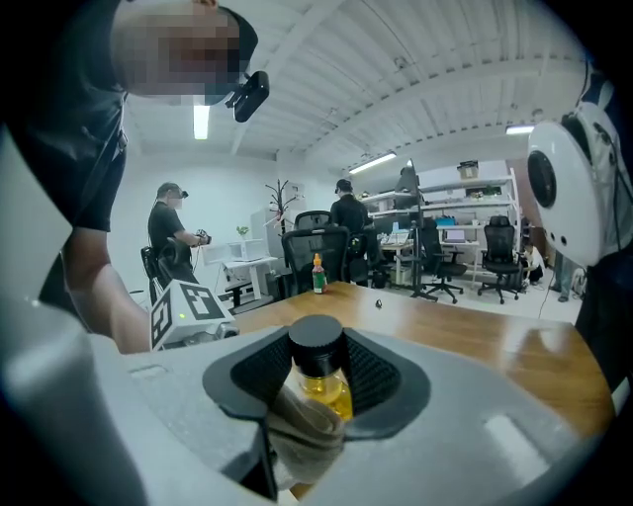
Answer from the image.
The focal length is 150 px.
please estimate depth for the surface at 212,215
approximately 7.6 feet
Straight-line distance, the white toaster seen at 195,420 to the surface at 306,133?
I can't tell, because I don't see any white toaster.
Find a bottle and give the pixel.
321,372
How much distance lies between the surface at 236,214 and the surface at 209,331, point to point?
approximately 9.6 feet
